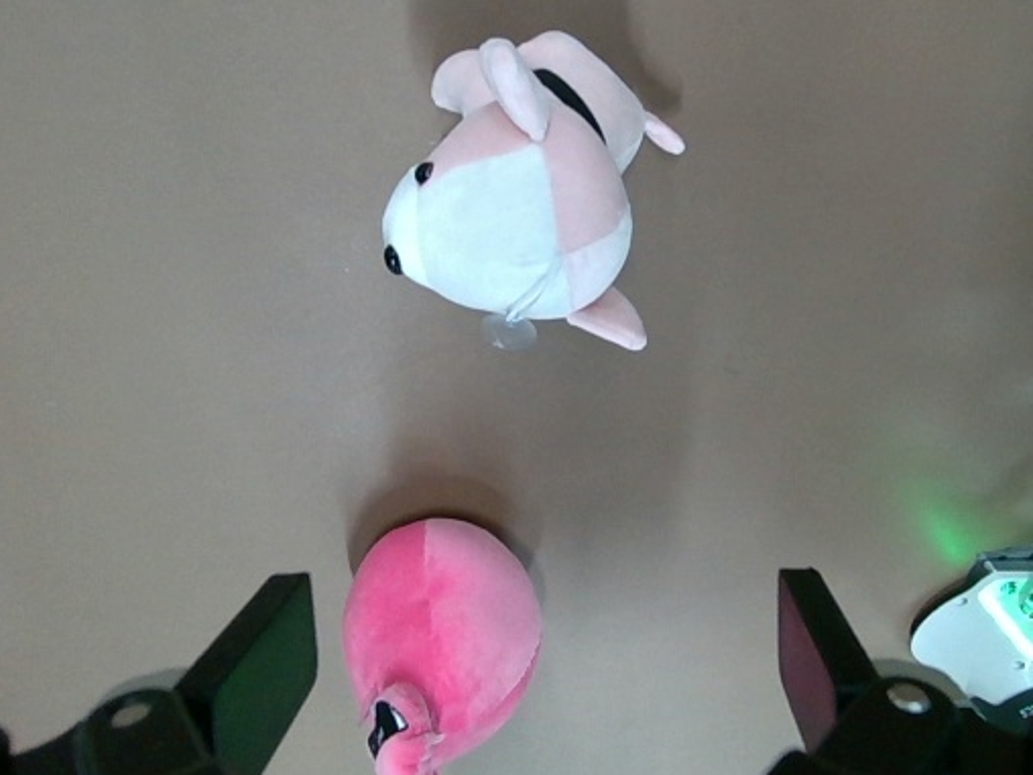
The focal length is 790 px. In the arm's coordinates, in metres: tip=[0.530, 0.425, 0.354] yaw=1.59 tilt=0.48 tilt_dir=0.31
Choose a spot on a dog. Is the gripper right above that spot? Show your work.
Dog: pixel (523, 212)
Going straight down, the gripper lands at: (492, 171)
Offset right in the picture ≈ 0.012 m
Offset up in the picture ≈ -0.015 m
Picture right, in the arm's axes = (cos(yaw), sin(yaw)) = (cos(1.59), sin(1.59)) = (-0.019, 1.000)
Picture up, in the arm's axes = (-sin(yaw), cos(yaw)) = (-1.000, -0.019)
Move = offset right × picture right + offset up × picture up = 0.012 × (-0.019, 1.000) + (-0.015) × (-1.000, -0.019) = (0.015, 0.012) m
Goal = tip + move = (0.530, 0.425) + (0.015, 0.012) = (0.545, 0.437) m
Distance to move = √(0.015² + 0.012²) = 0.019 m
Lined up (within 0.02 m)? 0.019 < 0.02, so yes
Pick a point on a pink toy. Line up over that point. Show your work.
Pink toy: pixel (442, 629)
Going straight down, the gripper lands at: (492, 171)
Offset right in the picture ≈ -0.063 m
Offset up in the picture ≈ -0.352 m
Picture right, in the arm's axes = (cos(yaw), sin(yaw)) = (cos(1.59), sin(1.59)) = (-0.019, 1.000)
Picture up, in the arm's axes = (-sin(yaw), cos(yaw)) = (-1.000, -0.019)
Move = offset right × picture right + offset up × picture up = -0.063 × (-0.019, 1.000) + (-0.352) × (-1.000, -0.019) = (0.353, -0.056) m
Goal = tip + move = (0.530, 0.425) + (0.353, -0.056) = (0.883, 0.369) m
Distance to move = √(0.353² + (-0.056)²) = 0.357 m
Lined up already (within 0.02 m)? 0.357 ≥ 0.02, so no
